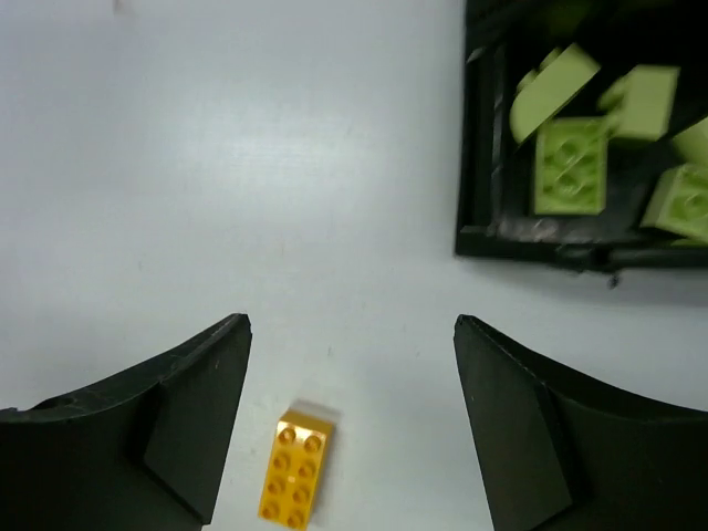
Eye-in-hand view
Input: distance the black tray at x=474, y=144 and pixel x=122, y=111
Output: 23.9 cm
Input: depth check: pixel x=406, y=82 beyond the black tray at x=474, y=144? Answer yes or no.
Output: yes
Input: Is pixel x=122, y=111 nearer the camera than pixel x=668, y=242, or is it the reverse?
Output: pixel x=668, y=242
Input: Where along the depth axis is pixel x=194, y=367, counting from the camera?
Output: 10.1 cm
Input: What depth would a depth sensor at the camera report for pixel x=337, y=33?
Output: 27.0 cm
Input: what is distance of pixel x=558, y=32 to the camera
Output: 20.4 cm
